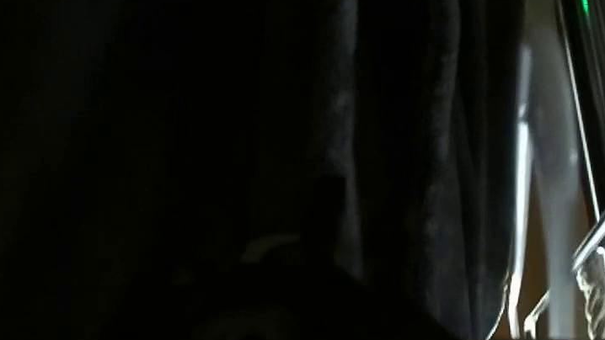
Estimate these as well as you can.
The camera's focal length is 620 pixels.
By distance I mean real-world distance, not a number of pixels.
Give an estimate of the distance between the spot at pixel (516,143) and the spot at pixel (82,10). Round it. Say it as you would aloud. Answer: twenty-seven centimetres
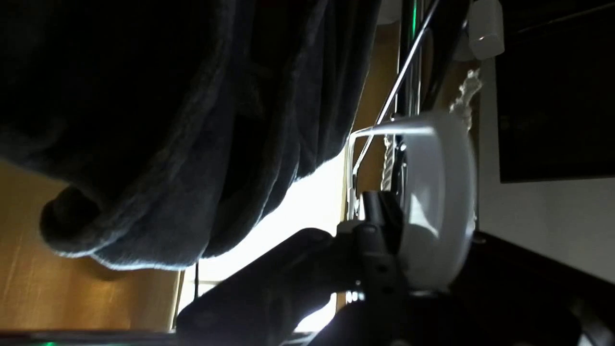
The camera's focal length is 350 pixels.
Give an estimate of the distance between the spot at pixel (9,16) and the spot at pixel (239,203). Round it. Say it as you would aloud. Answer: fifteen centimetres
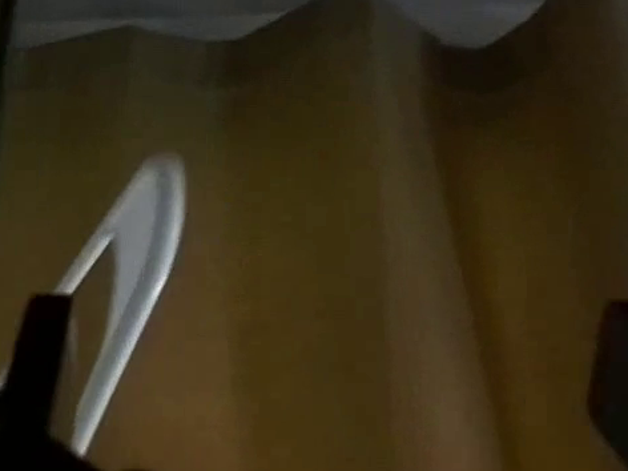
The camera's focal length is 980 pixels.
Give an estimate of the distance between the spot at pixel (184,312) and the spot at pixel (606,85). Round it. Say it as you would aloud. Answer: fifty-three centimetres
